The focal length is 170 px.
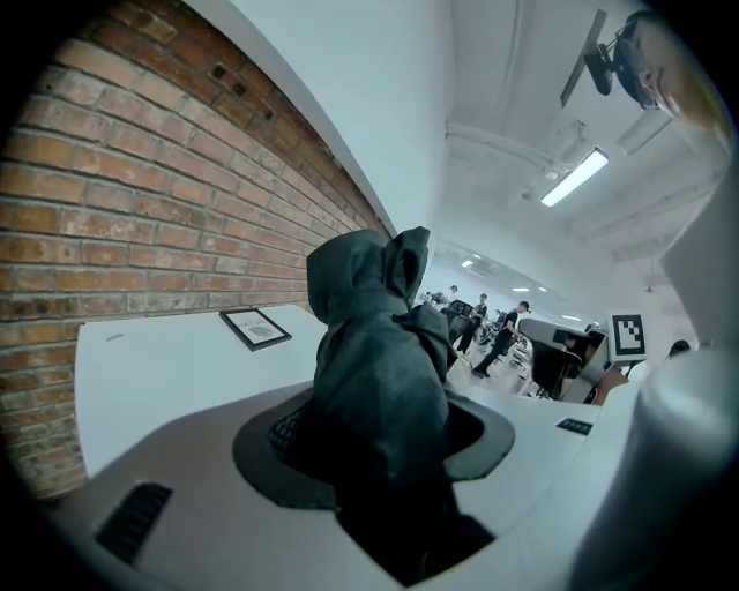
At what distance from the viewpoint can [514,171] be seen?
1625mm

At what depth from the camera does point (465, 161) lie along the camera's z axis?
1949 millimetres

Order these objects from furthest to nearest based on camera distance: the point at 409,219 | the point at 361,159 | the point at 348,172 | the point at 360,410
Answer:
the point at 409,219
the point at 348,172
the point at 361,159
the point at 360,410

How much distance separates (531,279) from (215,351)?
397.5 centimetres

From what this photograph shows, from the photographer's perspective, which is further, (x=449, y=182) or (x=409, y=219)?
(x=449, y=182)

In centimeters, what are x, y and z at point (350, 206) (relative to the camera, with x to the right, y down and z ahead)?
(-11.1, -48.7, 88.8)

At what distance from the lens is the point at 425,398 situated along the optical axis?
0.224 feet

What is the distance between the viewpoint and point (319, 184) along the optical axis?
62.8 centimetres

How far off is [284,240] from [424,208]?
5.904 feet

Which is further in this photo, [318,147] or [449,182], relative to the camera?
[449,182]

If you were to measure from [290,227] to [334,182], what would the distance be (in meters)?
0.296

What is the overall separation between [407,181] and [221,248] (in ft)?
3.788

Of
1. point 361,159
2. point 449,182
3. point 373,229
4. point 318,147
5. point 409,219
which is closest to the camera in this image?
point 318,147

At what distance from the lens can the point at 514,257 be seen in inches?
100.30

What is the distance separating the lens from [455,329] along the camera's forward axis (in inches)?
78.23

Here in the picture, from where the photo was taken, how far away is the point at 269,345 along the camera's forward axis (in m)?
0.447

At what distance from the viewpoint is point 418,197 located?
1492 mm

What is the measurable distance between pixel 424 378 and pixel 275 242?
67.1 centimetres

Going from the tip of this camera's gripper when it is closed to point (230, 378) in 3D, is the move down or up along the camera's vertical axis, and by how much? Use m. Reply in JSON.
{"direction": "down", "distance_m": 0.121}

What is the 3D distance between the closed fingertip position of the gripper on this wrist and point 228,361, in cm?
40.9

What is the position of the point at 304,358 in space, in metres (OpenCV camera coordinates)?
(-0.193, 0.184, 0.471)

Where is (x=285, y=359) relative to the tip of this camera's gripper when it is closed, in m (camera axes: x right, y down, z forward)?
(-0.239, 0.122, 0.321)

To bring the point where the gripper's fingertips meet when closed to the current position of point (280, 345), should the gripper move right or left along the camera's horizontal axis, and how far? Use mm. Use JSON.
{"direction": "left", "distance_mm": 278}

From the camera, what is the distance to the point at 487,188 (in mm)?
2305

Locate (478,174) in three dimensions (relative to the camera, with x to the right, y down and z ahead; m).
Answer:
(1.641, -1.837, 2.101)

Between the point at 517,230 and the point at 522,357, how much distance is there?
2739mm
